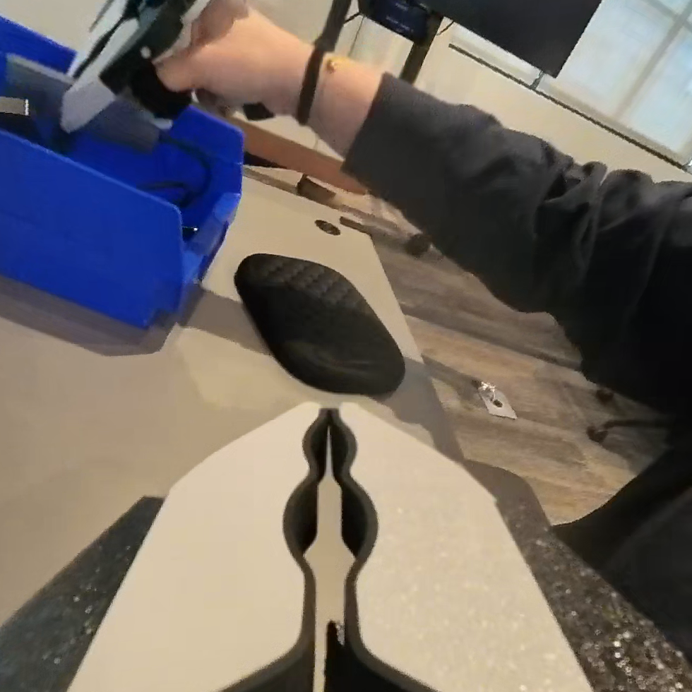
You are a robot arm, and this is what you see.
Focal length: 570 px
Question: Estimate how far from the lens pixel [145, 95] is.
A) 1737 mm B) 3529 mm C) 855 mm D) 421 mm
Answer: D

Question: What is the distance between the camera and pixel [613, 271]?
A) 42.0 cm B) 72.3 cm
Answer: A

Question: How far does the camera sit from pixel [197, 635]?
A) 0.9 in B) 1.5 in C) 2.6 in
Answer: C

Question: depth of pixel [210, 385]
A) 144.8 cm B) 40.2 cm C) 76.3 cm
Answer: B

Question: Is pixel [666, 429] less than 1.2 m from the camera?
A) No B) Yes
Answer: A

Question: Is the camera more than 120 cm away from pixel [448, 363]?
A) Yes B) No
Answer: A

